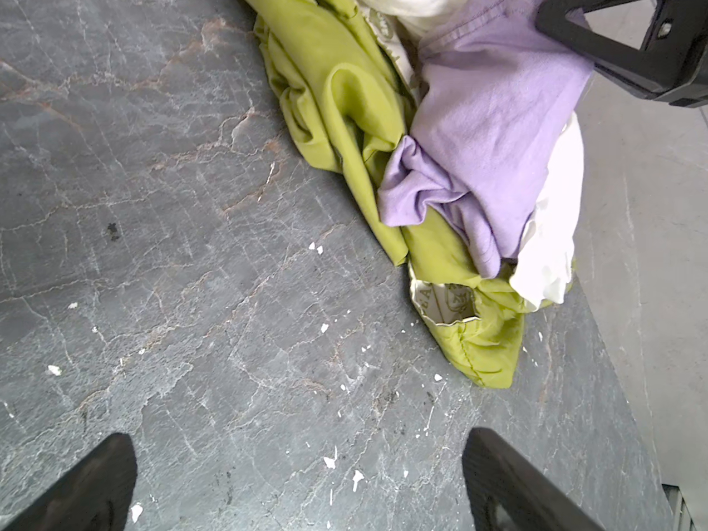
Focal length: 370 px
Taking depth into account, pixel (201,230) and pixel (177,490) are 4.9 inches apart.
Of pixel (367,295) and pixel (201,230), the one in front from the camera's view is pixel (201,230).
From the lens, pixel (177,490) is about 6.8 inches away.
